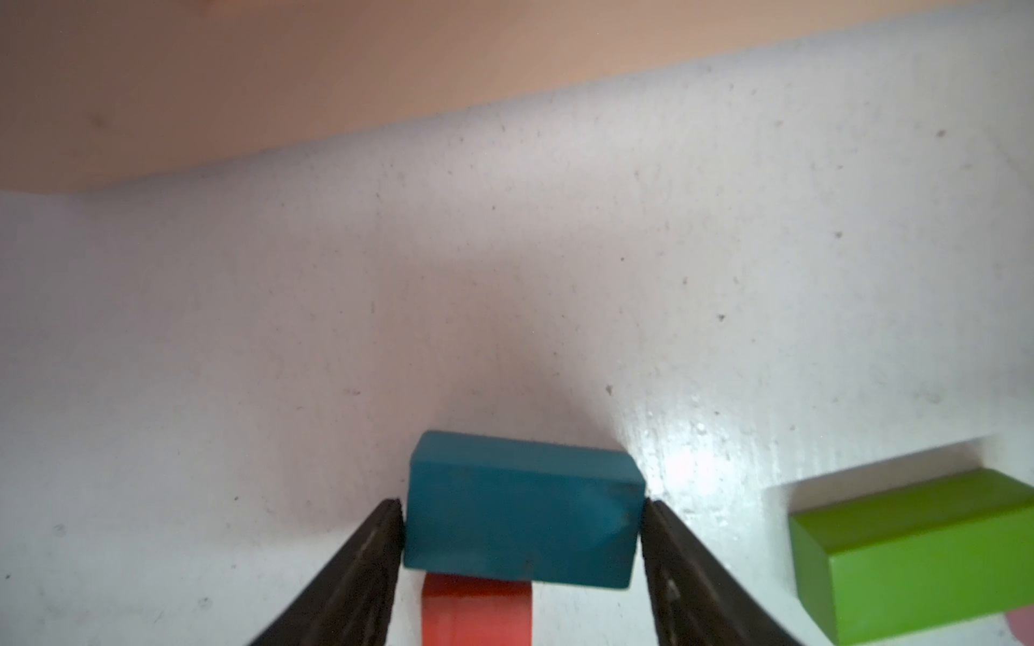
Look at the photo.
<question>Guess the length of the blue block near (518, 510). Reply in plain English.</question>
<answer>The physical length of the blue block near (518, 510) comes to roughly 0.057 meters.</answer>
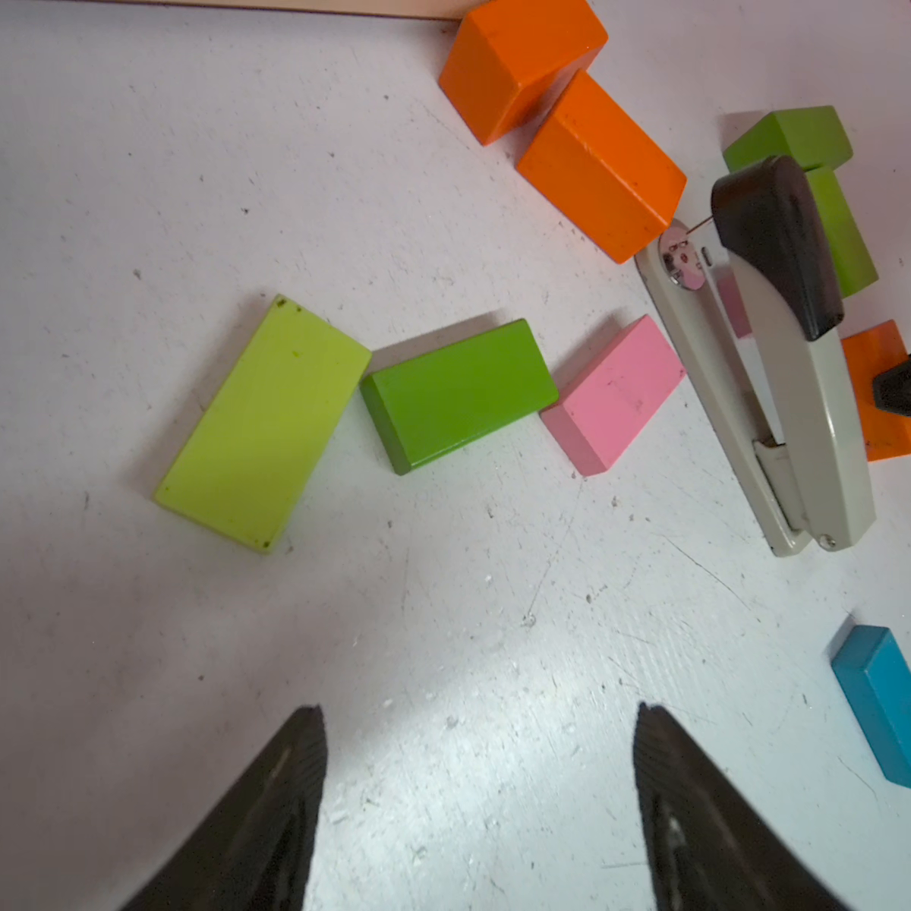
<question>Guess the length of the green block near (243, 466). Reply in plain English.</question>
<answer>The physical length of the green block near (243, 466) comes to roughly 0.058 meters.</answer>
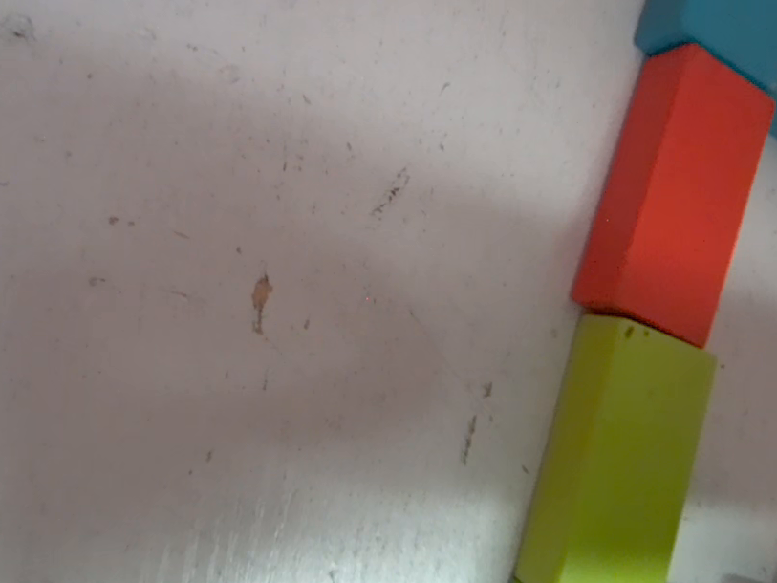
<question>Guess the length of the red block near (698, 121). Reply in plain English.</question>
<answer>The physical length of the red block near (698, 121) comes to roughly 0.060 meters.</answer>
